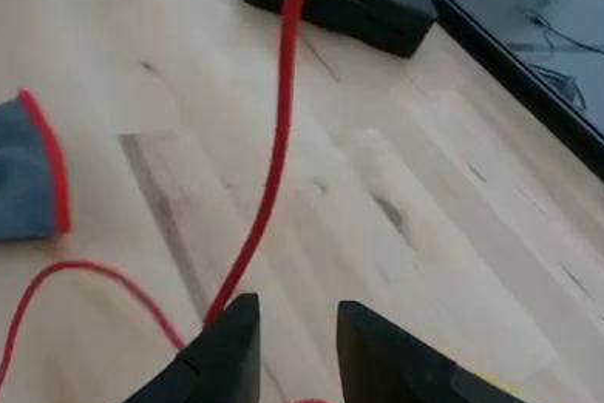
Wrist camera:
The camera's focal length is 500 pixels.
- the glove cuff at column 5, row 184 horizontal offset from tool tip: Left by 0.113 meters.
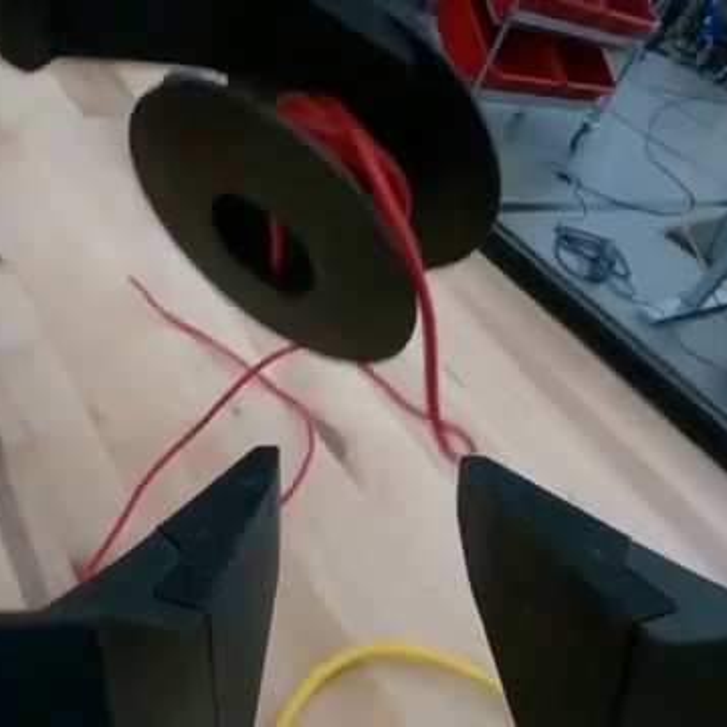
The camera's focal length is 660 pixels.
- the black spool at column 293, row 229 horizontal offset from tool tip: Left by 0.014 meters.
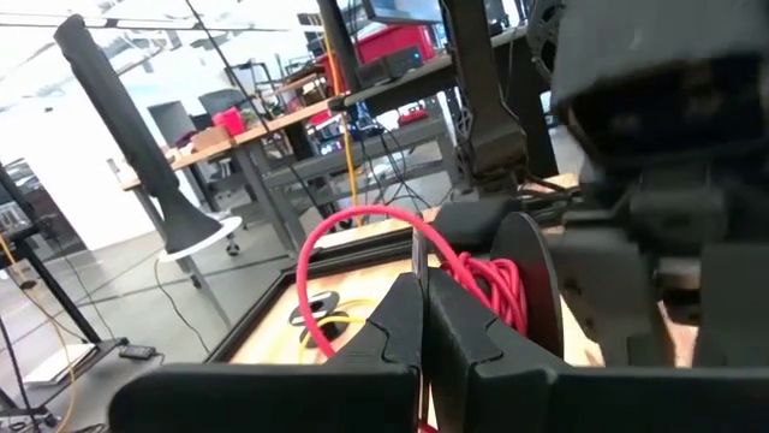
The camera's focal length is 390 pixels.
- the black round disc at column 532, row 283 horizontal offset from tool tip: Right by 0.034 meters.
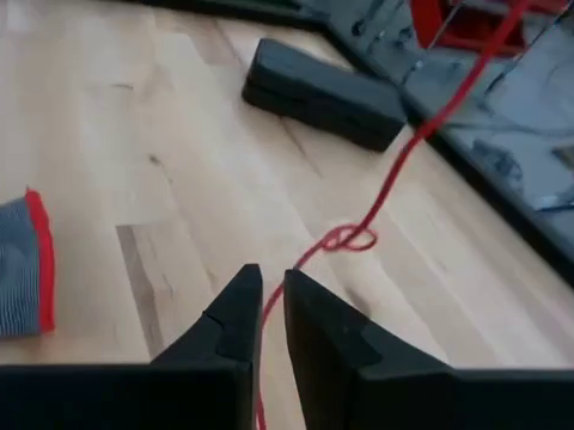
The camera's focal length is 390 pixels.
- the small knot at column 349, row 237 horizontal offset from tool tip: Right by 0.072 meters.
